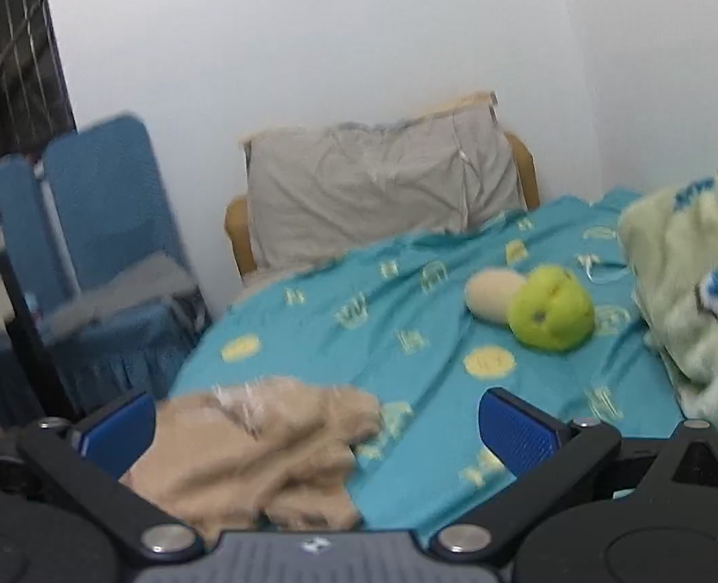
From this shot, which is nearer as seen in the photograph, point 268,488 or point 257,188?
point 268,488

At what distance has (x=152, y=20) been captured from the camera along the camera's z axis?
4.068 ft

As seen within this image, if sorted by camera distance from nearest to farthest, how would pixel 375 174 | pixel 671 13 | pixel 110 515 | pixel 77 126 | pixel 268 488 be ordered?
pixel 110 515
pixel 268 488
pixel 671 13
pixel 375 174
pixel 77 126

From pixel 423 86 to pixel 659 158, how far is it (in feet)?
2.162

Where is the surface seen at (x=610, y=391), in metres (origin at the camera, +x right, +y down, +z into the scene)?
(0.282, 0.112, 0.510)

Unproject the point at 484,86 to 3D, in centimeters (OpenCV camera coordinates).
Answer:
(35.6, -56.4, 130.2)

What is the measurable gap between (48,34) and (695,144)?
1.873 metres

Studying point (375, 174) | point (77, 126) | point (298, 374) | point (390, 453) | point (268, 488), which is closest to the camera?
point (268, 488)

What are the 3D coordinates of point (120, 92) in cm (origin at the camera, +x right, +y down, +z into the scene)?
(-70.6, -59.6, 131.0)

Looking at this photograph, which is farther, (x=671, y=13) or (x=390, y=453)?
(x=671, y=13)

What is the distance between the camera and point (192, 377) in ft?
2.564

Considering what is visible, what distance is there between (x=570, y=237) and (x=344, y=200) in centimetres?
52.2

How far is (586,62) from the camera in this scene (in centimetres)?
124.8

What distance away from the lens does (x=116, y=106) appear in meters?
1.325

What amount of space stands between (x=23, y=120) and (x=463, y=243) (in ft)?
4.934

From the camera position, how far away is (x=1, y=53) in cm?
132.9

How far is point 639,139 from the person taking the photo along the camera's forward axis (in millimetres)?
1119

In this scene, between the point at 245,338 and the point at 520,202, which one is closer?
the point at 245,338

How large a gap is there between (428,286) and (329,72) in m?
0.756

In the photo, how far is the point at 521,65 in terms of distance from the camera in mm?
1282

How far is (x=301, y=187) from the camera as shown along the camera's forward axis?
118.6 centimetres

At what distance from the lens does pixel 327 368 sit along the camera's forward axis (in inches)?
27.35

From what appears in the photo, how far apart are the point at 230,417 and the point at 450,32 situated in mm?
1191
